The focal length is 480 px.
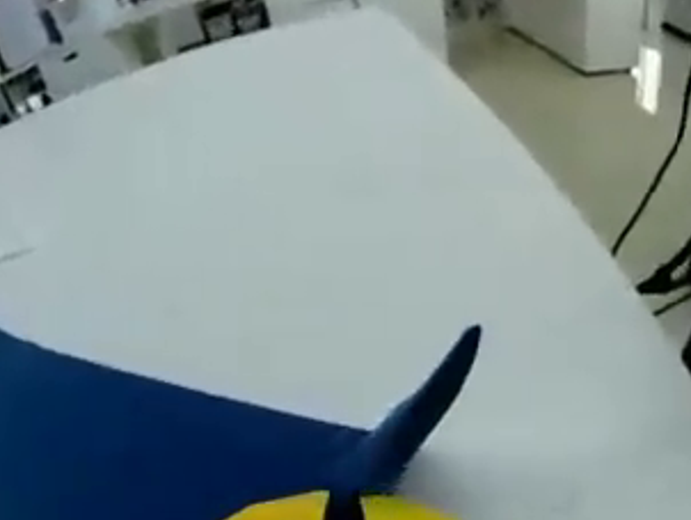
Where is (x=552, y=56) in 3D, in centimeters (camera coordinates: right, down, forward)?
(123.8, -121.8, 252.9)

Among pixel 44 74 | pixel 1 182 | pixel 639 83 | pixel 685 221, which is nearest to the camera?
pixel 1 182

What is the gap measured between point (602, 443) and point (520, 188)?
0.637 ft

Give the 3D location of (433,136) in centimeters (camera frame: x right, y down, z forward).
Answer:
(7.5, -10.5, 40.0)

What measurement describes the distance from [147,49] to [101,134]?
2.215m

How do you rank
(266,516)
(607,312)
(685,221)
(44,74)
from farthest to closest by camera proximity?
(44,74) → (685,221) → (607,312) → (266,516)

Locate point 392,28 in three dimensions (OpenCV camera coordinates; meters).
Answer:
(0.074, -0.359, 0.690)

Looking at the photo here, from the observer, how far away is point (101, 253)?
361 mm

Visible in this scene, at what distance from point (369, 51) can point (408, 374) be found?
0.501m

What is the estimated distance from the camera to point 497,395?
21.1cm

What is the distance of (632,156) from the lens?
1.669 meters

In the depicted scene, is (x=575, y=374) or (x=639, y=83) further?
(x=639, y=83)

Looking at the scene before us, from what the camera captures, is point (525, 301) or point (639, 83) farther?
point (639, 83)

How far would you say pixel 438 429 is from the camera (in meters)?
0.204

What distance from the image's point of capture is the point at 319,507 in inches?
3.73

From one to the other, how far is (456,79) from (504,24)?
3186 mm

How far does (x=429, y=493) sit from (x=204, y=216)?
271 millimetres

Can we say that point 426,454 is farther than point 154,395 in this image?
No

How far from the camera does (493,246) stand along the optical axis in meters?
0.286

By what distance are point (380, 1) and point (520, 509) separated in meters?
2.193

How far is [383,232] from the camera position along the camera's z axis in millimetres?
313

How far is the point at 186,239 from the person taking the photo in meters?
0.351

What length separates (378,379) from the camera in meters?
0.230
